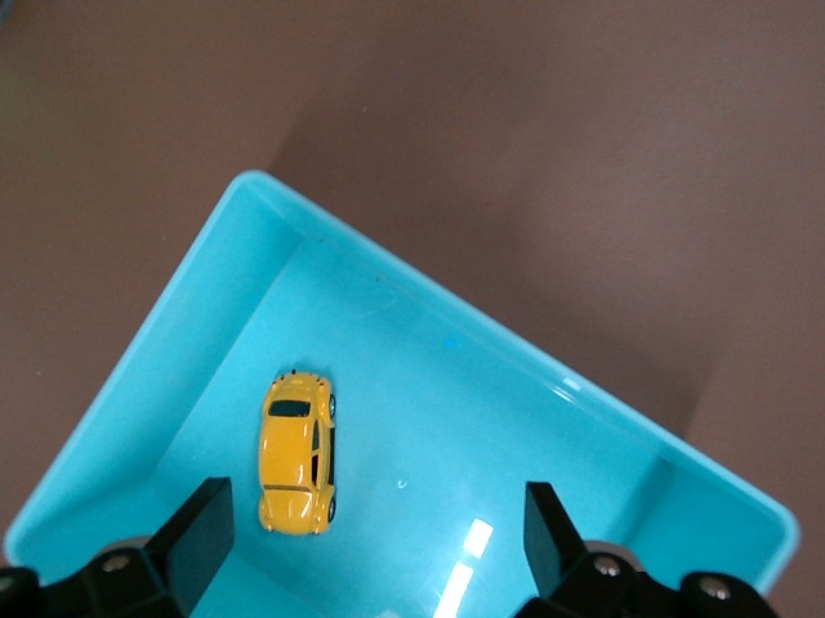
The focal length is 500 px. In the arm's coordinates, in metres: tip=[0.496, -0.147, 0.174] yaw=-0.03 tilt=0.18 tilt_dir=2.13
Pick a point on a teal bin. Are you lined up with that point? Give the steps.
Teal bin: pixel (456, 412)
Where the gripper would land: (423, 406)
Error right in the image ≈ 0.022 m
Error up in the image ≈ -0.004 m
Image right, in the arm's axes = (cos(yaw), sin(yaw)) = (cos(-0.03), sin(-0.03)) = (1.000, -0.030)
Image up, in the arm's axes = (-sin(yaw), cos(yaw)) = (0.030, 1.000)
Move = error right × image right + error up × image up = 0.022 × (1.000, -0.030) + (-0.004) × (0.030, 1.000) = (0.022, -0.005) m
New position = tip + move = (0.496, -0.147) + (0.022, -0.005) = (0.518, -0.152) m
Length of the move = √(0.022² + (-0.005)²) = 0.023 m
Lined up (within 0.02 m)? 0.023 ≥ 0.02, so no
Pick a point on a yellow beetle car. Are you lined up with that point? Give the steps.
Yellow beetle car: pixel (297, 462)
Where the gripper would land: (423, 406)
Error right in the image ≈ -0.077 m
Error up in the image ≈ -0.030 m
Image right, in the arm's axes = (cos(yaw), sin(yaw)) = (cos(-0.03), sin(-0.03)) = (1.000, -0.030)
Image up, in the arm's axes = (-sin(yaw), cos(yaw)) = (0.030, 1.000)
Move = error right × image right + error up × image up = -0.077 × (1.000, -0.030) + (-0.030) × (0.030, 1.000) = (-0.078, -0.028) m
New position = tip + move = (0.496, -0.147) + (-0.078, -0.028) = (0.418, -0.175) m
Length of the move = √((-0.078)² + (-0.028)²) = 0.083 m
Lined up (within 0.02 m)? 0.083 ≥ 0.02, so no
